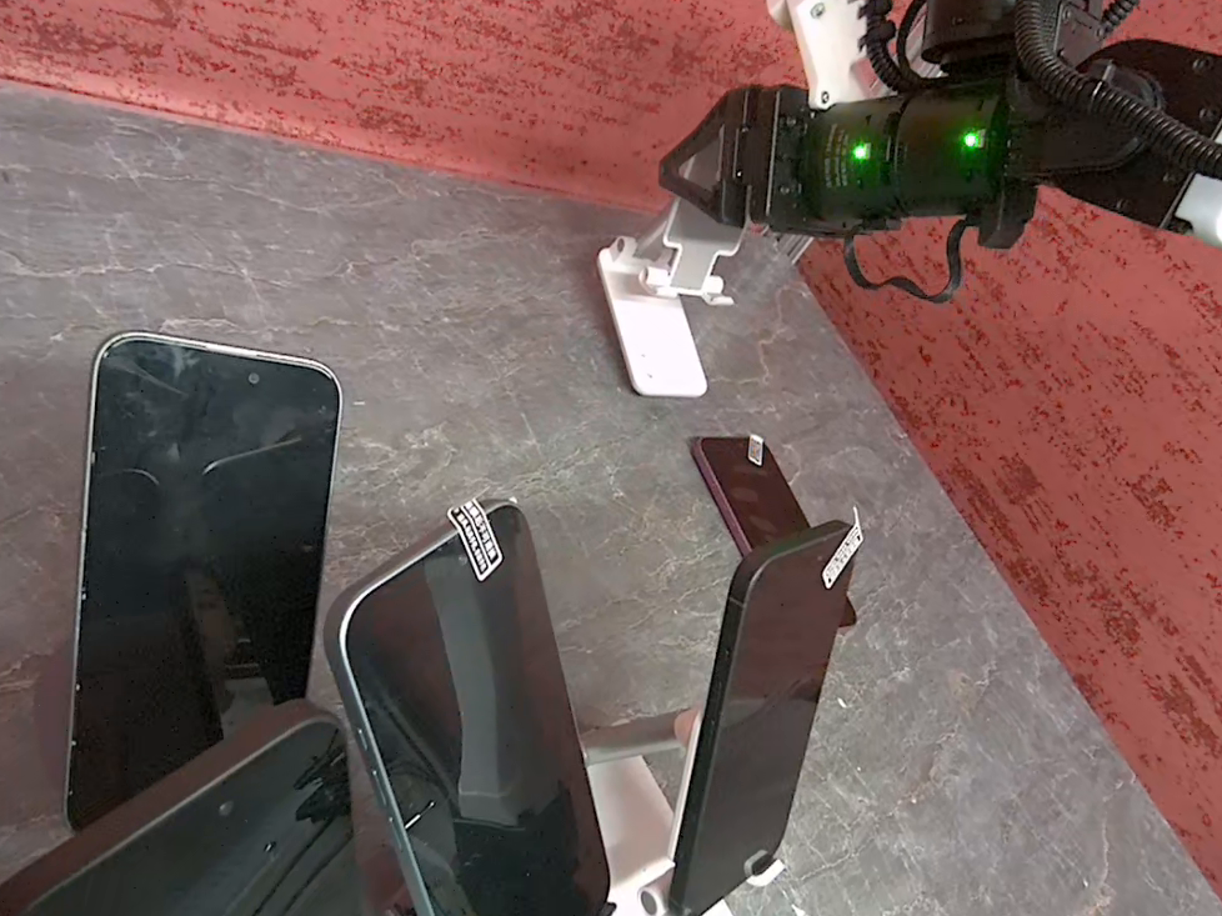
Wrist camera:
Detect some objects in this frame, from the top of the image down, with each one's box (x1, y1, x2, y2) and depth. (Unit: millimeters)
white phone stand: [599, 197, 743, 397]; 581 mm
black smartphone: [66, 334, 341, 829]; 253 mm
black smartphone: [691, 436, 857, 627]; 576 mm

